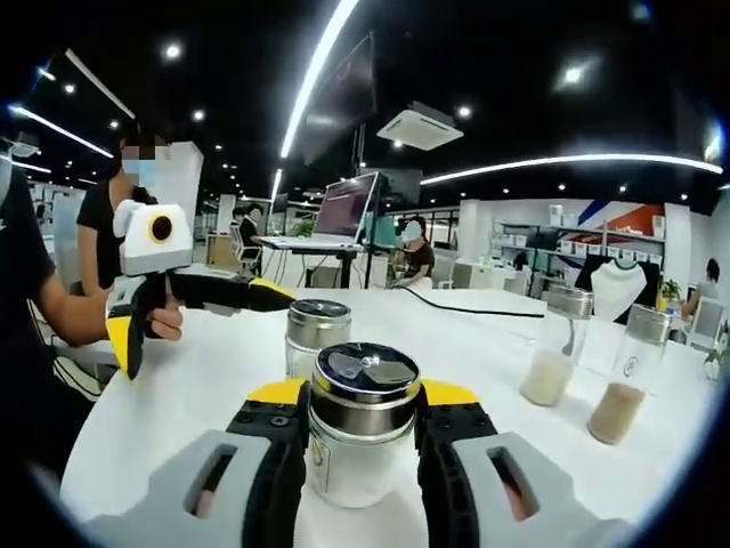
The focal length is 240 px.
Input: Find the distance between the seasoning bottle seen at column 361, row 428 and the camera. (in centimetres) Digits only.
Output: 7.5
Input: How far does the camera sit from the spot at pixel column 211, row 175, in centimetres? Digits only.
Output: 503.1
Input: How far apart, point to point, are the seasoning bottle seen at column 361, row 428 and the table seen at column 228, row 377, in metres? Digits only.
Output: 0.174
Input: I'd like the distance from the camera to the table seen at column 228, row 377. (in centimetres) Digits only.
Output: 18.7
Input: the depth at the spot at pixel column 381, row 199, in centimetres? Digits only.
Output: 196.3
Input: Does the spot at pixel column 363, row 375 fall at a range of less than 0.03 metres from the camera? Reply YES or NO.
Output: NO
